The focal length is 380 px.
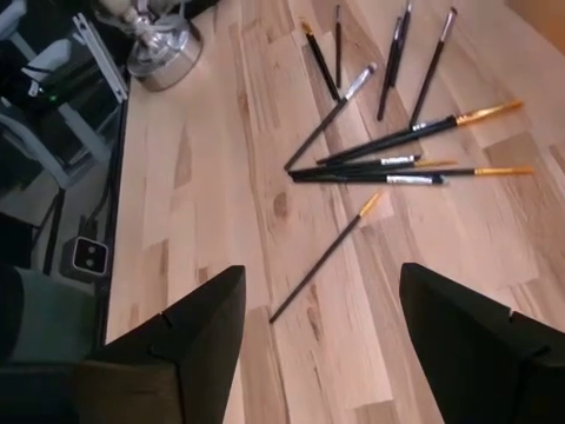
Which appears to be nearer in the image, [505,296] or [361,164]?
[505,296]

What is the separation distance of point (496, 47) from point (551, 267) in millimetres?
220

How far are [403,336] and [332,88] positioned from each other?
0.280 metres

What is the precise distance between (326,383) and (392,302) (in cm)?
8.6

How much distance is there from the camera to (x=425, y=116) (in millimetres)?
367

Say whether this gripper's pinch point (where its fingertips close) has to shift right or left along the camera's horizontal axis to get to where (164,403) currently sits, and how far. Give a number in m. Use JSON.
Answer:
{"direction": "left", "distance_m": 0.031}

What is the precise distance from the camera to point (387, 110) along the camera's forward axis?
391mm

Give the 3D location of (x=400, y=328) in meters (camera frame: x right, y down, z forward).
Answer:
(0.094, 0.092, 0.300)

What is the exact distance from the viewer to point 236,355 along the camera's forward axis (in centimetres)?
9.5

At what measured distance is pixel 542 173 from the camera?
0.967ft

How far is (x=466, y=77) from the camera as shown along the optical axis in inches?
14.26

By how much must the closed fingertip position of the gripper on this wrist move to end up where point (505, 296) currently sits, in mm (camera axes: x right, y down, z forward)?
(150, 43, 165)

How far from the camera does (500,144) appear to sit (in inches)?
12.58

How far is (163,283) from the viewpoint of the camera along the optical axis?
17.58 inches

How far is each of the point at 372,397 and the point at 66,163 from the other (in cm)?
139.0

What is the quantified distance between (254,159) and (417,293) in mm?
378

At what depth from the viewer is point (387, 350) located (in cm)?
29.8

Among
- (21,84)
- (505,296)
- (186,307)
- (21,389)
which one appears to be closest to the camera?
(21,389)

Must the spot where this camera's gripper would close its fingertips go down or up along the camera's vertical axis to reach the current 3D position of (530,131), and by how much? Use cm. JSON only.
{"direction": "up", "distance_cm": 8.6}

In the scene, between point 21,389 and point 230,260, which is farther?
point 230,260

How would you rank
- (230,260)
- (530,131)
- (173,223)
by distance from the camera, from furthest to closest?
(173,223) → (230,260) → (530,131)

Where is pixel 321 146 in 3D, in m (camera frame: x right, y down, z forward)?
(0.043, -0.071, 0.414)

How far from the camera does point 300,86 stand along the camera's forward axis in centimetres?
47.0

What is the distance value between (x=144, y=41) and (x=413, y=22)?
0.402 metres

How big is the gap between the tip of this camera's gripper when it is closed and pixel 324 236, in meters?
0.260

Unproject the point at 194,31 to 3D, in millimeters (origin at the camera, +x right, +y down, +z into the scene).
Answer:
(-142, -293, 620)
